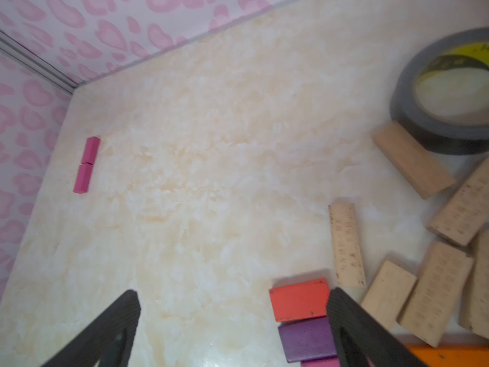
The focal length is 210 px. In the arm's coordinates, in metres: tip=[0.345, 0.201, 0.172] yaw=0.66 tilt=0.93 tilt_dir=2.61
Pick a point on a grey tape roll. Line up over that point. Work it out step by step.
Grey tape roll: at (460, 94)
Spot straight below the gripper: (291, 284)
Offset right in the picture ≈ 0.184 m
Offset up in the picture ≈ 0.170 m
Picture right, in the arm's axes = (cos(yaw), sin(yaw)) = (cos(0.66), sin(0.66)) = (0.790, 0.613)
Picture up, in the arm's axes = (-sin(yaw), cos(yaw)) = (-0.613, 0.790)
Move = offset right × picture right + offset up × picture up = 0.184 × (0.790, 0.613) + 0.170 × (-0.613, 0.790) = (0.041, 0.247) m
New position = tip + move = (0.345, 0.201) + (0.041, 0.247) = (0.386, 0.448) m
Distance to move = √(0.041² + 0.247²) = 0.250 m
Lined up already (within 0.02 m)? 0.250 ≥ 0.02, so no
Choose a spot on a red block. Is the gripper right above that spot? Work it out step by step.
Red block: at (299, 300)
Spot straight below the gripper: (291, 284)
Offset right in the picture ≈ 0.007 m
Offset up in the picture ≈ -0.014 m
Picture right, in the arm's axes = (cos(yaw), sin(yaw)) = (cos(0.66), sin(0.66)) = (0.790, 0.613)
Picture up, in the arm's axes = (-sin(yaw), cos(yaw)) = (-0.613, 0.790)
Move = offset right × picture right + offset up × picture up = 0.007 × (0.790, 0.613) + (-0.014) × (-0.613, 0.790) = (0.014, -0.007) m
New position = tip + move = (0.345, 0.201) + (0.014, -0.007) = (0.359, 0.194) m
Distance to move = √(0.014² + (-0.007)²) = 0.016 m
Lined up (within 0.02 m)? 0.016 < 0.02, so yes
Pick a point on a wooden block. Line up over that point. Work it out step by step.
Wooden block: at (412, 158)
Spot straight below the gripper: (291, 284)
Offset right in the picture ≈ 0.128 m
Offset up in the picture ≈ 0.110 m
Picture right, in the arm's axes = (cos(yaw), sin(yaw)) = (cos(0.66), sin(0.66)) = (0.790, 0.613)
Picture up, in the arm's axes = (-sin(yaw), cos(yaw)) = (-0.613, 0.790)
Move = offset right × picture right + offset up × picture up = 0.128 × (0.790, 0.613) + 0.110 × (-0.613, 0.790) = (0.034, 0.165) m
New position = tip + move = (0.345, 0.201) + (0.034, 0.165) = (0.379, 0.366) m
Distance to move = √(0.034² + 0.165²) = 0.168 m
Lined up already (within 0.02 m)? 0.168 ≥ 0.02, so no
